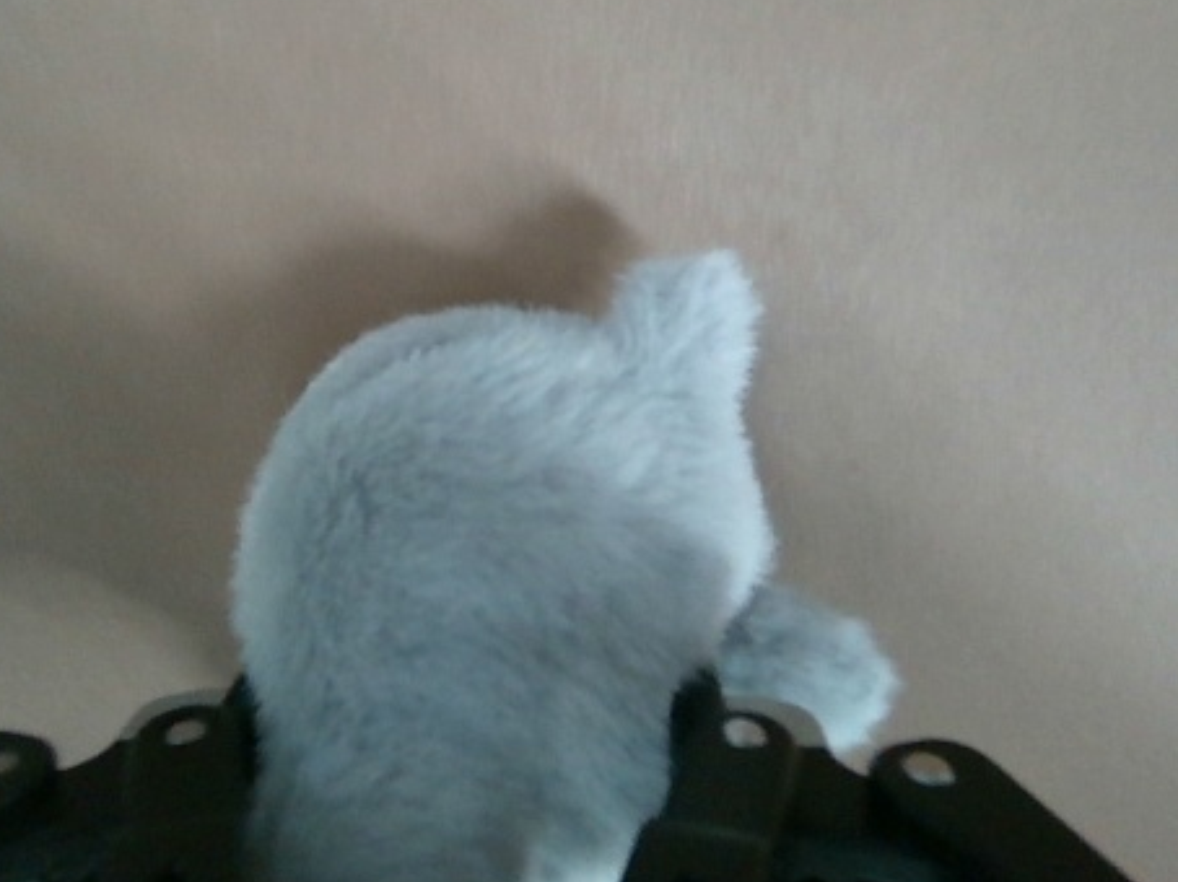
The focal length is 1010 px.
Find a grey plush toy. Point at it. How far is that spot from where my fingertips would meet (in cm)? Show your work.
Where the fingertips would meet: at (489, 681), depth ~ 16.4 cm
Grey plush toy: at (507, 535), depth ~ 12.5 cm
Ahead = object depth - fingertip depth = 12.5 - 16.4 = -3.9 cm
Right of the fingertips ~ 0.5 cm
Down from the fingertips ~ -3.3 cm
Straight-line distance = sqrt(ahead**2 + right**2 + down**2) = sqrt((-3.9)**2 + 0.5**2 + (-3.3)**2) = 5.1 cm
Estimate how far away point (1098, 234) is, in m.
0.178
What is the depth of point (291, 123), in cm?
14.7
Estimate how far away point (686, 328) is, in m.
0.139
